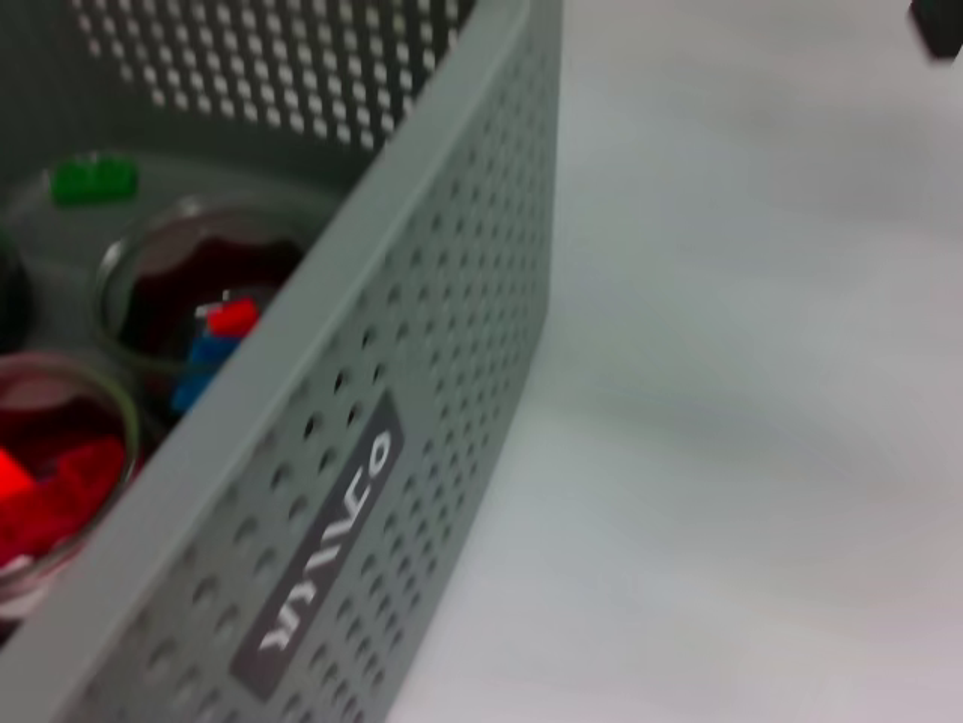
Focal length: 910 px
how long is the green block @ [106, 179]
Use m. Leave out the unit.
0.034

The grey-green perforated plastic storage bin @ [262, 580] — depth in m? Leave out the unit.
0.145

